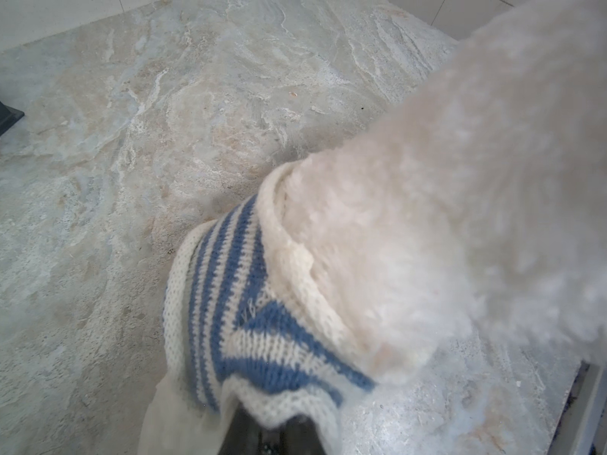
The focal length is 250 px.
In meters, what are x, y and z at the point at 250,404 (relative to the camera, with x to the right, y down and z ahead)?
(-0.015, 0.048, 0.069)

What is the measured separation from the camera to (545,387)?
0.24 m

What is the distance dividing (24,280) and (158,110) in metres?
0.22

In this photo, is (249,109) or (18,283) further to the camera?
(249,109)

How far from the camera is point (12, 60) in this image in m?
0.30

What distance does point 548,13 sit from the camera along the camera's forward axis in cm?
7.4

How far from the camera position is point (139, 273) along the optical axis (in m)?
0.21

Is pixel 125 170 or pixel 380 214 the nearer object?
pixel 380 214

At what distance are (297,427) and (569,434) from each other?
294 mm

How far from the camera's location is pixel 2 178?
0.22 m

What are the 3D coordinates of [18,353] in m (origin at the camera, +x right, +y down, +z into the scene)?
(-0.220, 0.090, 0.163)

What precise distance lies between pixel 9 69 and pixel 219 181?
32.3 centimetres

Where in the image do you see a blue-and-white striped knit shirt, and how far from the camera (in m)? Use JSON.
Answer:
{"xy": [253, 315], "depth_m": 0.077}

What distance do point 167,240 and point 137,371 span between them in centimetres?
10.6

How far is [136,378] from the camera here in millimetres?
174

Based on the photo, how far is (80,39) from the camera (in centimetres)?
34.2

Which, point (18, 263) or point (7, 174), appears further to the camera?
point (7, 174)

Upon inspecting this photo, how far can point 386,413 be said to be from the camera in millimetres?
204

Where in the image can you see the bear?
(430, 216)
